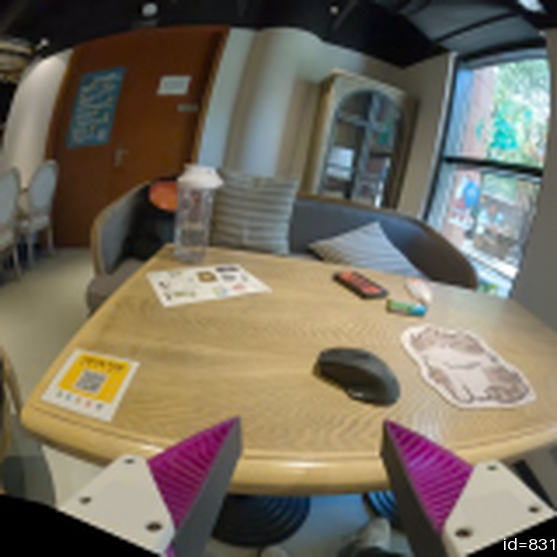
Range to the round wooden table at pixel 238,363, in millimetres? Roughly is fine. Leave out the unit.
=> 381
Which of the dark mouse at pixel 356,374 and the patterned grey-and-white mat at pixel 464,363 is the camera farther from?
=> patterned grey-and-white mat
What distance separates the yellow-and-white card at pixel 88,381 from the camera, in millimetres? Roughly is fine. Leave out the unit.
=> 295
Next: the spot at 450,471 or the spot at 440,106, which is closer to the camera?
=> spot at 450,471
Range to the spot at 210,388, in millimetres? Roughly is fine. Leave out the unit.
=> 329
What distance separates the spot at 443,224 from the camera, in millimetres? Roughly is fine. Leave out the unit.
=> 2105
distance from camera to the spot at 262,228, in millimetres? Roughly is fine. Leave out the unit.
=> 1567
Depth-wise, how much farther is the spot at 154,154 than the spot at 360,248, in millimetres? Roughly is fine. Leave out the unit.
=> 1095
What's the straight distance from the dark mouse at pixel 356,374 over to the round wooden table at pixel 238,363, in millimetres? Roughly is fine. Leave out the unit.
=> 151
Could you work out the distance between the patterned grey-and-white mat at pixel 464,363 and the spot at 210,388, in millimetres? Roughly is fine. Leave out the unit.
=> 419
